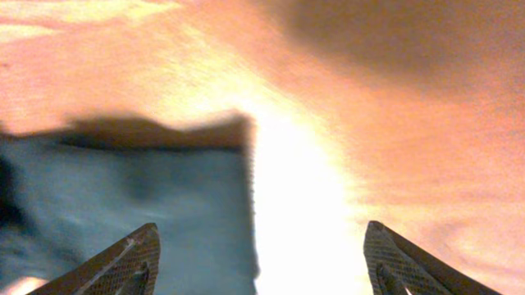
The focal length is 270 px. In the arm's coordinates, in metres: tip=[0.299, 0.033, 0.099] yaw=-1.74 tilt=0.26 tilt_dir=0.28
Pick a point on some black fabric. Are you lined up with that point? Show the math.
Black fabric: pixel (84, 191)
Spot straight below the gripper: (277, 164)
Error right in the picture ≈ -0.163 m
Error up in the picture ≈ -0.030 m
Picture right, in the arm's axes = (cos(yaw), sin(yaw)) = (cos(-1.74), sin(-1.74)) = (-0.168, -0.986)
Picture up, in the arm's axes = (-sin(yaw), cos(yaw)) = (0.986, -0.168)
Move = error right × picture right + error up × picture up = -0.163 × (-0.168, -0.986) + (-0.030) × (0.986, -0.168) = (-0.002, 0.166) m
New position = tip + move = (0.299, 0.033) + (-0.002, 0.166) = (0.297, 0.199) m
Length of the move = √((-0.002)² + 0.166²) = 0.166 m
Lined up (within 0.02 m)? 0.166 ≥ 0.02, so no
